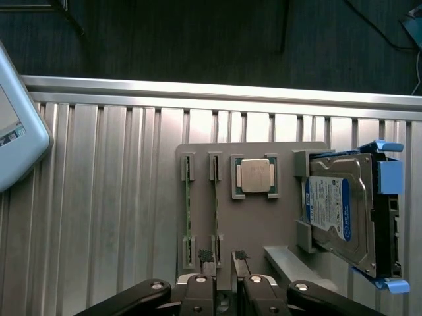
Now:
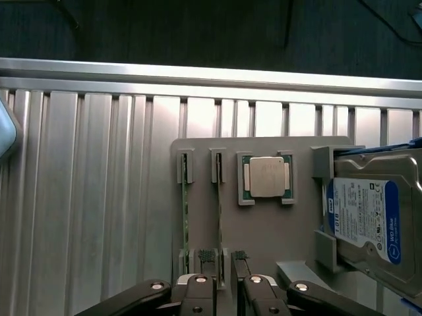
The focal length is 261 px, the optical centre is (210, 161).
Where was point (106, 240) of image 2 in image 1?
[122, 229]
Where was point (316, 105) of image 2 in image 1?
[297, 115]
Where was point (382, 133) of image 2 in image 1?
[353, 139]
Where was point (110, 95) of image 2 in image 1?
[125, 107]
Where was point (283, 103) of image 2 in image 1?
[269, 113]
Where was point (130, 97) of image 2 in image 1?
[141, 109]
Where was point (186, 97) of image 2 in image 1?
[189, 109]
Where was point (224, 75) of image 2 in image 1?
[220, 90]
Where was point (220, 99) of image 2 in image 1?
[217, 110]
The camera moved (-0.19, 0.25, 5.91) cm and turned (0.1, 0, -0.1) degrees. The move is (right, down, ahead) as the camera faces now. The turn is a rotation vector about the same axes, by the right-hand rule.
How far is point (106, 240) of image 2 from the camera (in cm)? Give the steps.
Match in image 1: (122, 229)
Lens distortion: small
With the camera's turn undone = (122, 229) rotated by (-0.1, 0, 0.1) degrees = (122, 229)
Shift in x = 122 − 106 = 16 px
Pixels from centre = 122 − 210 = -88 px
Depth = (focal length × move right − pixels from centre × move ahead) ÷ shift = (261 × (-0.19) − (-88) × 5.91) ÷ 16 = (-49.59 − (-520.08)) ÷ 16 = 470.49 ÷ 16 = 29.4 cm
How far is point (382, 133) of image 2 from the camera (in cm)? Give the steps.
Match in image 1: (353, 139)
Lens distortion: small
With the camera's turn undone = (353, 139) rotated by (-0.1, 0, 0.1) degrees = (353, 140)
Shift in x = 353 − 382 = -29 px
Pixels from centre = 353 − 210 = 143 px
Depth = (focal length × move right − pixels from centre × move ahead) ÷ shift = (261 × (-0.19) − 143 × 5.91) ÷ (-29) = (-49.59 − 845.13) ÷ (-29) = -894.72 ÷ (-29) = 30.9 cm
